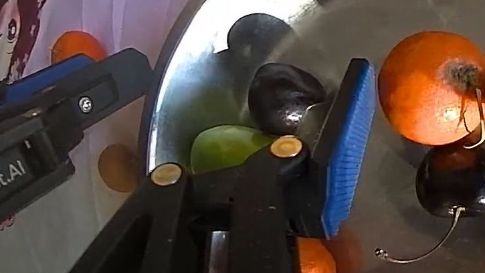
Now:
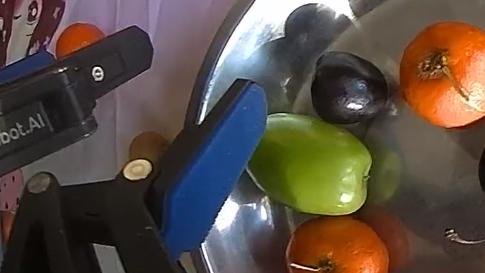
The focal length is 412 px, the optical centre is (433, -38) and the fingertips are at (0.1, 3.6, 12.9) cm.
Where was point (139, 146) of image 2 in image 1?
[106, 159]
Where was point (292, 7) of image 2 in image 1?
[233, 18]
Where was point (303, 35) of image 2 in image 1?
[247, 46]
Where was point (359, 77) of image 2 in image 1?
[295, 88]
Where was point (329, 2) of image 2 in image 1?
[271, 11]
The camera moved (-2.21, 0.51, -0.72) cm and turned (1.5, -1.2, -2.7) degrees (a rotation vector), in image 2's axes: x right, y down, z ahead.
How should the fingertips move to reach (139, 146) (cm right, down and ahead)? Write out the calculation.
Match in image 1: (106, 159)
Lens distortion: too large to triangulate
Depth by eye ≈ 14.6 cm
Right of the camera ≈ -14.2 cm
Down from the camera ≈ 8.9 cm
From the fingertips = (right, down, depth) − fingertips = (-14.2, 8.9, 14.6) − (0.1, 3.6, 12.9) = (-14.3, 5.3, 1.7) cm
Between the fingers? no
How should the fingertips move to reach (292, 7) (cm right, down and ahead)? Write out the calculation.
Match in image 1: (233, 18)
Lens distortion: too large to triangulate
Depth by eye ≈ 16.0 cm
Right of the camera ≈ -5.7 cm
Down from the camera ≈ 1.8 cm
From the fingertips = (right, down, depth) − fingertips = (-5.7, 1.8, 16.0) − (0.1, 3.6, 12.9) = (-5.8, -1.8, 3.1) cm
Between the fingers? no
